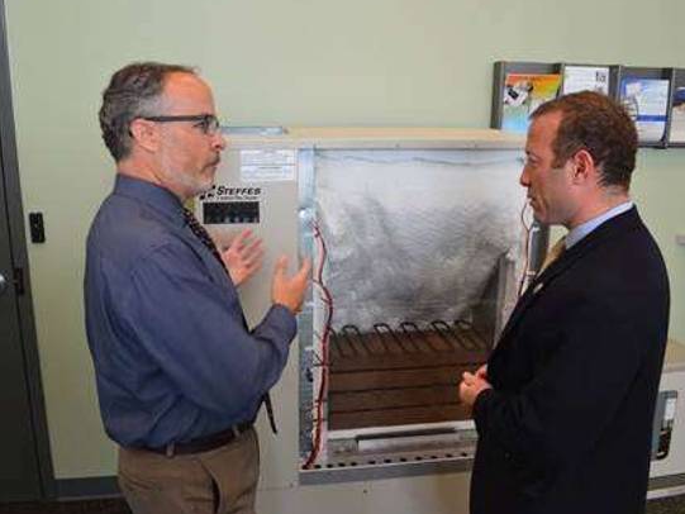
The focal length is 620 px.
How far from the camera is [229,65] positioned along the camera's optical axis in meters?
2.07

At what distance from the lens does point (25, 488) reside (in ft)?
7.47

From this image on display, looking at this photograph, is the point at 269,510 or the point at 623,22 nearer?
the point at 269,510

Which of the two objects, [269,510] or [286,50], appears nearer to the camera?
[269,510]

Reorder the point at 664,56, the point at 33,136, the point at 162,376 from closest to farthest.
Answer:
the point at 162,376, the point at 33,136, the point at 664,56

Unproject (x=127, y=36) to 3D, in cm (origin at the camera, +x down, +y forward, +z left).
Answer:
(-71, 199, 69)

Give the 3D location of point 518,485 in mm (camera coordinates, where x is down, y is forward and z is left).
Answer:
(442, 1215, -340)

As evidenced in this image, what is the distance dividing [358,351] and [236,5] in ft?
3.90

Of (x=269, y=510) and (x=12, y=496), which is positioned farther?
(x=12, y=496)

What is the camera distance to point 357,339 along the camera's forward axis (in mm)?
1738

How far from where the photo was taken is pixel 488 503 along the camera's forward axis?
1.31 meters

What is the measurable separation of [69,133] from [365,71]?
1.01 metres

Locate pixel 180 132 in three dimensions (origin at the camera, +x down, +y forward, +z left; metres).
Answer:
(-0.23, 1.14, 0.30)

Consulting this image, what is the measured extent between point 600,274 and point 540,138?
0.91 ft

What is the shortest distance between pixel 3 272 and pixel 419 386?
4.73ft

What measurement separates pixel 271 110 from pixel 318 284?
0.81 metres

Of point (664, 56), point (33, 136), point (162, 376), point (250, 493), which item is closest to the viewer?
point (162, 376)

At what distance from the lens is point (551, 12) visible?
224 centimetres

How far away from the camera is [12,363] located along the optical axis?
2.17m

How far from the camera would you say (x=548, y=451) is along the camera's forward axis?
1.09m

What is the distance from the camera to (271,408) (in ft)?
5.12

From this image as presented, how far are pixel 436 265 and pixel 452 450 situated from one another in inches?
20.9

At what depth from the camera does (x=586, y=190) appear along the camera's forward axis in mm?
1124
